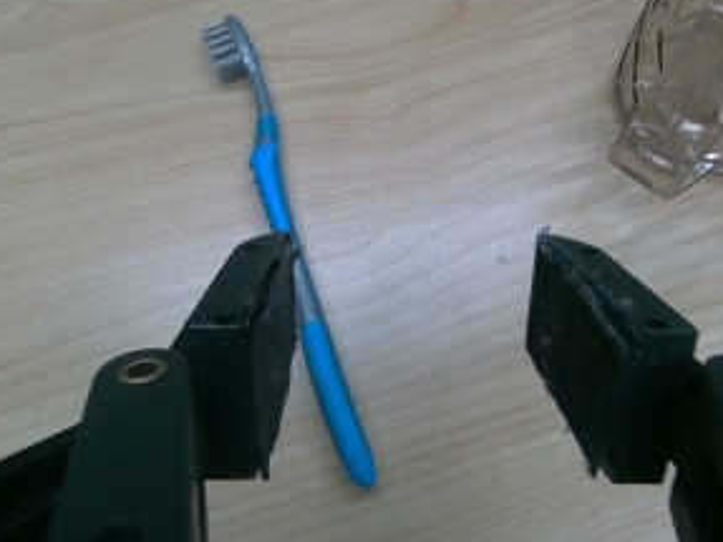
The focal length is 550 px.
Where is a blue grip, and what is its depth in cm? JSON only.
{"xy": [326, 369], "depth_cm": 16.1}
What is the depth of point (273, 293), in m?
0.088
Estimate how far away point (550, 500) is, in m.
0.151
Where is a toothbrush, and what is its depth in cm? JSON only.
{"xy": [233, 51], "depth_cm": 21.4}
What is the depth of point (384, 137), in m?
0.204
